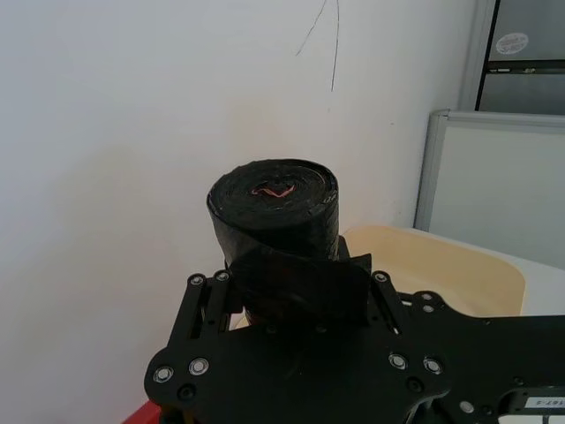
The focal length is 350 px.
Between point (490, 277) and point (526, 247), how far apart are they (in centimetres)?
54.7

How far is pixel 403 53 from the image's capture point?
67.9cm

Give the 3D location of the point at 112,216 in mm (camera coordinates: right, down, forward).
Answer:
(-126, 3, 259)

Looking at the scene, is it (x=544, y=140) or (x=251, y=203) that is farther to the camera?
(x=544, y=140)

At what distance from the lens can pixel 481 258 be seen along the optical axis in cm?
52.2

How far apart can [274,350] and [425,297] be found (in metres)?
0.07

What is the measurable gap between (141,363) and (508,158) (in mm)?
971

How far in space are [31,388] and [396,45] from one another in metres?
0.70

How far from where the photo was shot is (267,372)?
10.4 centimetres

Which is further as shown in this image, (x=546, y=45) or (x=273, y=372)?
(x=546, y=45)

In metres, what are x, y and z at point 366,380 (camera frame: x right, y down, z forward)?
(0.024, 0.048, 0.099)

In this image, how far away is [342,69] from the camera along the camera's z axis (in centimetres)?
49.6

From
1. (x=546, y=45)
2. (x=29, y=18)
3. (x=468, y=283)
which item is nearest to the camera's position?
(x=29, y=18)

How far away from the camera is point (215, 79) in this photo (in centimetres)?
31.1

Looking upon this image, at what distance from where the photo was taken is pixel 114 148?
0.25 m

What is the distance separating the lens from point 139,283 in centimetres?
29.2

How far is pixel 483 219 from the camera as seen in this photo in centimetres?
97.4

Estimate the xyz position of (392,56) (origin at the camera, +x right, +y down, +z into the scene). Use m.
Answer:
(0.204, -0.288, 0.636)

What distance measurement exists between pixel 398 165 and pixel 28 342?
2.542 feet

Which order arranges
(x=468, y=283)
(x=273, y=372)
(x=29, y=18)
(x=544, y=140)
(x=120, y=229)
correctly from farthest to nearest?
(x=544, y=140) > (x=468, y=283) > (x=120, y=229) > (x=29, y=18) > (x=273, y=372)

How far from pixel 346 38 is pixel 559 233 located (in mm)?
799

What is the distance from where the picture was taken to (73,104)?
0.22 m

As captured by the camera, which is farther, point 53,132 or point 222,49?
point 222,49
